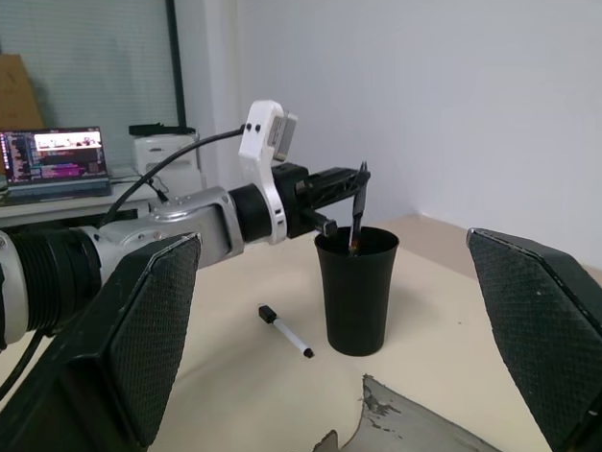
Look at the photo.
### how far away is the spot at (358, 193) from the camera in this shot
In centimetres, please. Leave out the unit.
37.7

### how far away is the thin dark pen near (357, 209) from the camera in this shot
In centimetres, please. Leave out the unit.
38.3

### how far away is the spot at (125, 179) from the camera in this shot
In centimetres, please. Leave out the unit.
132.3

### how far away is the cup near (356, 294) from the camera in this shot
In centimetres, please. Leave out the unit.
35.6

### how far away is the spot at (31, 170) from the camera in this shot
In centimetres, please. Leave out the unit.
111.0

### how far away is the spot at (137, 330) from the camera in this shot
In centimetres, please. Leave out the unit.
6.4

